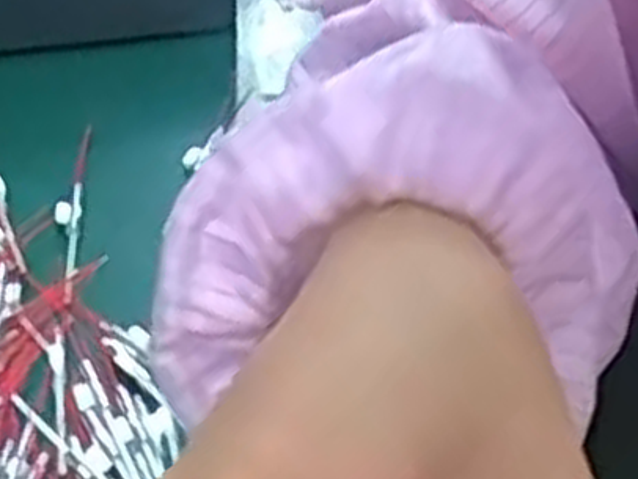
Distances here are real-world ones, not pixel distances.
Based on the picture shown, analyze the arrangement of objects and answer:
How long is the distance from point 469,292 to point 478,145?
0.115 feet

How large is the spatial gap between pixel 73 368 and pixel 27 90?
17.4 cm

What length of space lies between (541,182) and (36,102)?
0.322m

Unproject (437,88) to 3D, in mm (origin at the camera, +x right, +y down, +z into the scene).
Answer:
(22, -28, 241)

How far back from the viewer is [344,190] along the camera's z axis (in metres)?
0.243

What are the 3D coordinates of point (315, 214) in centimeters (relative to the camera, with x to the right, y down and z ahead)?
(-0.1, -0.5, 24.6)

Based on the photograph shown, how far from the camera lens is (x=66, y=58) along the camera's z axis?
0.525 m

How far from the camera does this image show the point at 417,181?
0.787 feet

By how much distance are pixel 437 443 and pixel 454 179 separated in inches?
2.49

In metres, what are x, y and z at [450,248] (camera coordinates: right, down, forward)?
(0.023, 0.002, 0.228)

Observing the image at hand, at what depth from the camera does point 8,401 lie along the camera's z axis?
37.4 centimetres

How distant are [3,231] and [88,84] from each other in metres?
0.106

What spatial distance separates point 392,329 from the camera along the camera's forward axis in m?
0.211

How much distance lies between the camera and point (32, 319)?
0.403m

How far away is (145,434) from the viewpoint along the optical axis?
1.220 feet

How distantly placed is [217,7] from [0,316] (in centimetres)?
18.3

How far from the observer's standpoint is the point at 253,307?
0.843 ft

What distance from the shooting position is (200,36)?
1.717 ft
